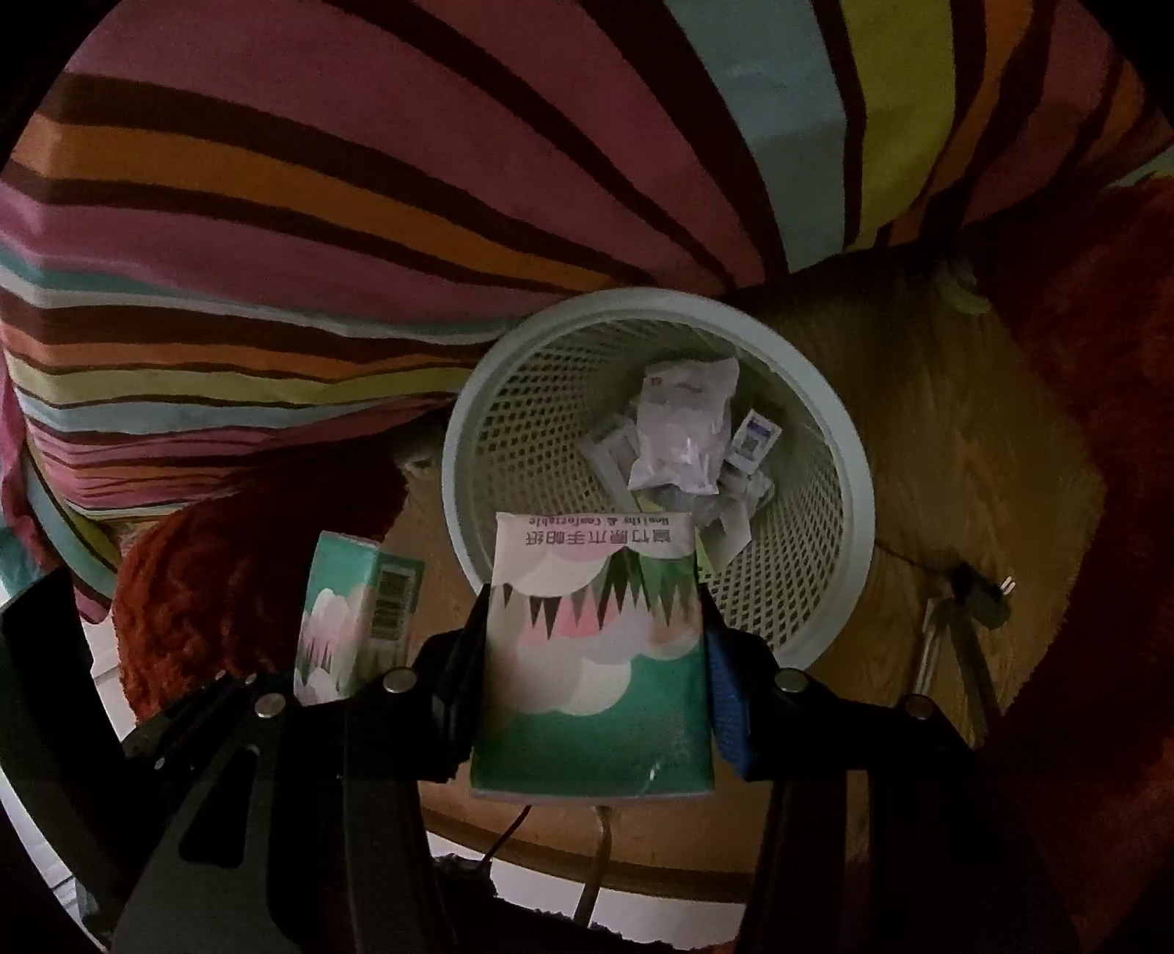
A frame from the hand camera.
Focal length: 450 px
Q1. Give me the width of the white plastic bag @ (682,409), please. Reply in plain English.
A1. The white plastic bag @ (682,409) is roughly 3 inches across.

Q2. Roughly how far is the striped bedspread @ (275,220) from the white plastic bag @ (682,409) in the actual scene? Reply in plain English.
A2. A straight line from the striped bedspread @ (275,220) to the white plastic bag @ (682,409) would be 13 inches long.

